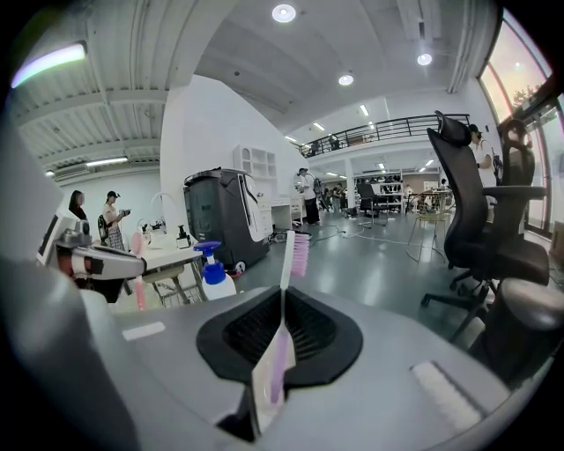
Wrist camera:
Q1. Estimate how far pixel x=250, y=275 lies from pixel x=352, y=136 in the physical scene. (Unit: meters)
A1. Roughly 6.38 m in a straight line.

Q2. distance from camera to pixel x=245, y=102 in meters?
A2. Approximately 2.49 m.

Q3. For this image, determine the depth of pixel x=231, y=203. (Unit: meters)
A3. Its depth is about 1.20 m.

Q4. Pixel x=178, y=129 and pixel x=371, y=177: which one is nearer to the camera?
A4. Pixel x=178, y=129, I think.

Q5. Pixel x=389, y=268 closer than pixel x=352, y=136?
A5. Yes

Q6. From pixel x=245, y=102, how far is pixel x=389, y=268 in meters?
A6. About 4.13 m.

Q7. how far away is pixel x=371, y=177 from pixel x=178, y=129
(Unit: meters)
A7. I get 6.20 m.

